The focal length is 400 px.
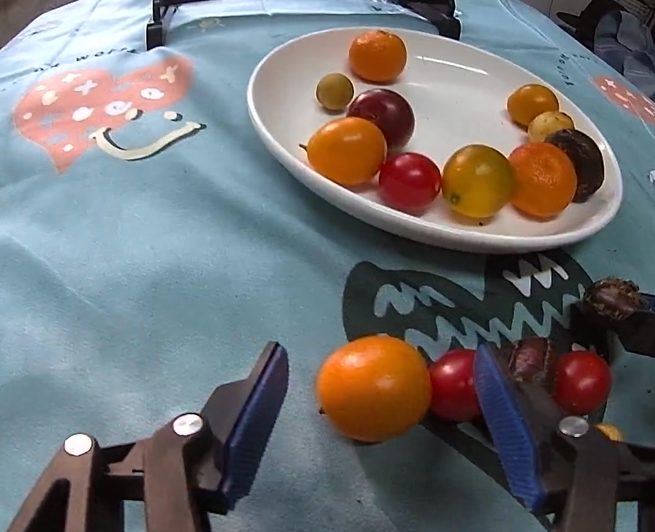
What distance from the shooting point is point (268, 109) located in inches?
8.73

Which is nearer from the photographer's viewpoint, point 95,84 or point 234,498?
point 234,498

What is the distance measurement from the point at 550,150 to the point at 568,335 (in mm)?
105

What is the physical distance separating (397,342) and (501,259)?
3.77 inches

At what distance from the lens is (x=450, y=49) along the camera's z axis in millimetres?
306

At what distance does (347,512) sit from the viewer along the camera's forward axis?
121 mm

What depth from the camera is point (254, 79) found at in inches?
8.72

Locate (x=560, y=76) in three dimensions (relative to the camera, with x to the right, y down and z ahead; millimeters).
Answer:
(264, -219, 361)

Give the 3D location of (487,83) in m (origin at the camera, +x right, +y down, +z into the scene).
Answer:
(0.138, -0.161, 0.301)

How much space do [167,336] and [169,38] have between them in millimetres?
333

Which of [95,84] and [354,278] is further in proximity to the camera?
[95,84]

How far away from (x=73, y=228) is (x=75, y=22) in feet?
1.35

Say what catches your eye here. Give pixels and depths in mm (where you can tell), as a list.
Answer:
- dark chestnut (531, 357): 127 mm
- tomato (454, 385): 132 mm
- orange fruit (373, 388): 122 mm
- white oval plate (508, 234)

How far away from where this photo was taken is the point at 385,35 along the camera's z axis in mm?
268

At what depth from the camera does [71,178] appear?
7.88 inches

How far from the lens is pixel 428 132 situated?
25.5 centimetres

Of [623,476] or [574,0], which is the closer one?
[623,476]

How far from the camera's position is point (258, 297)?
0.17 m
